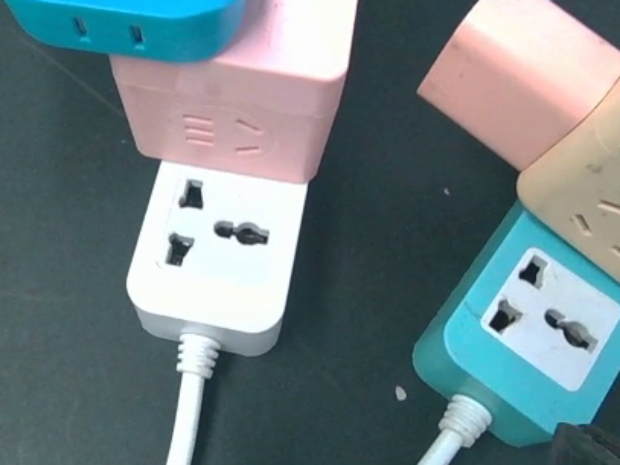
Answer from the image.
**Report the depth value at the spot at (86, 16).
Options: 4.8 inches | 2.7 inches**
4.8 inches

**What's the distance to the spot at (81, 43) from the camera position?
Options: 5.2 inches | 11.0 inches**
5.2 inches

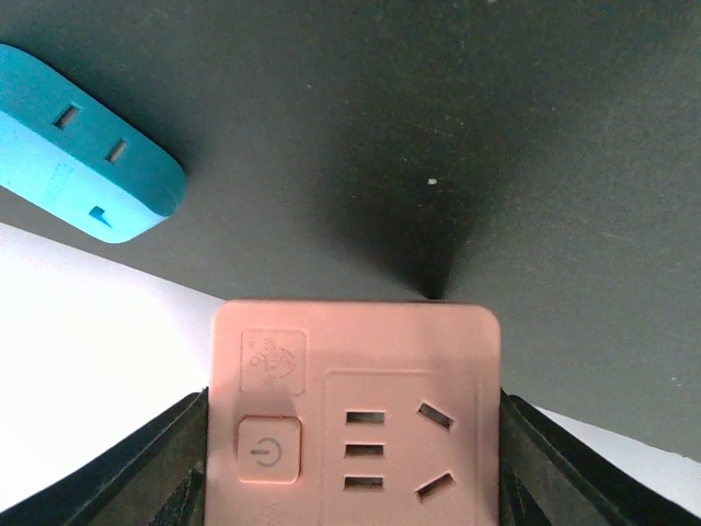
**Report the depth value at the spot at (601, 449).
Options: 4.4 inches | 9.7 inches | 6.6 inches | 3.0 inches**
9.7 inches

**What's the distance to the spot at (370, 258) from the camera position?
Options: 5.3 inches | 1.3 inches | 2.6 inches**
5.3 inches

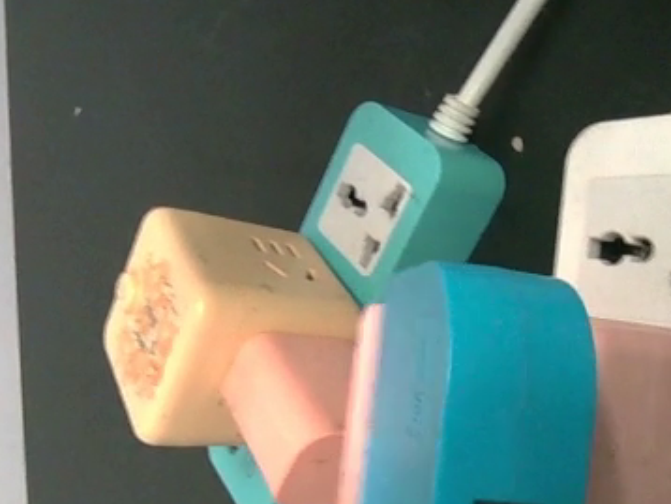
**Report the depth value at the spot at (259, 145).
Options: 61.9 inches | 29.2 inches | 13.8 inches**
13.8 inches

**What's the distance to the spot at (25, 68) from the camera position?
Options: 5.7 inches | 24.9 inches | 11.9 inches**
24.9 inches

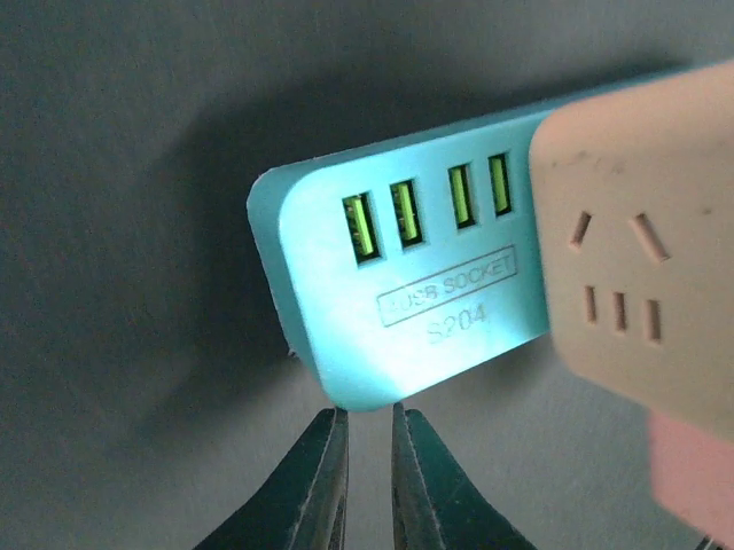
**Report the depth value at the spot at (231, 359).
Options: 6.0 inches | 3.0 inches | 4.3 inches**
4.3 inches

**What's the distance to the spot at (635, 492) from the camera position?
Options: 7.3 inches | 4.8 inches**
7.3 inches

